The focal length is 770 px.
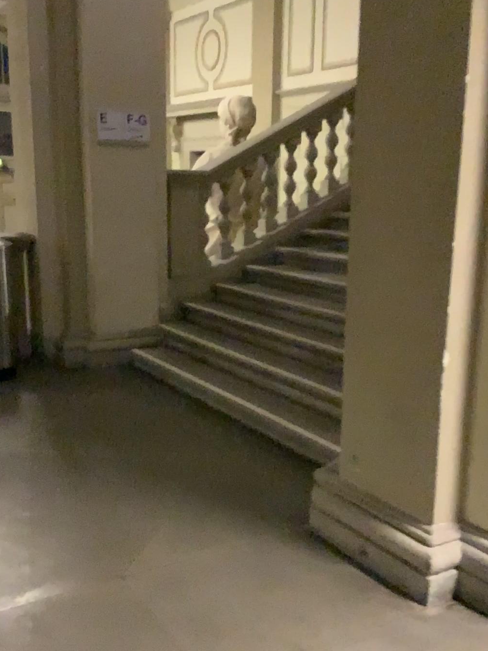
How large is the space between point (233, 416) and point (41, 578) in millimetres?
1962

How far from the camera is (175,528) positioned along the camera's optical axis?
3280 millimetres

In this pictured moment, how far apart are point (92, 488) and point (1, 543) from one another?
2.08 ft

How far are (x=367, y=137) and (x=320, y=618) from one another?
172 cm

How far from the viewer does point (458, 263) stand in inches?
104

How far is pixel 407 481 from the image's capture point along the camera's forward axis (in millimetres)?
2884

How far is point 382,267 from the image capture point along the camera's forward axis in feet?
9.54

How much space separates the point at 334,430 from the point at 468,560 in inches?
62.1

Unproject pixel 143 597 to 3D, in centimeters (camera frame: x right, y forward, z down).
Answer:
(-36, 272, 97)

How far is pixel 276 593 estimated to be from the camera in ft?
9.07

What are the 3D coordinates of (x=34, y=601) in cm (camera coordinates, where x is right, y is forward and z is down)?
(-74, 268, 97)

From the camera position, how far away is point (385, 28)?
279 cm

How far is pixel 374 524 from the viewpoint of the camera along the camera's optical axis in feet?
9.60

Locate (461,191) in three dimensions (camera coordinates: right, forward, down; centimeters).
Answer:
(72, 259, -44)

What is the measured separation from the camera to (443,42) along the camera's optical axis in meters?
2.57

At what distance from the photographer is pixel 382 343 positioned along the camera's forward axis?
2.95 metres
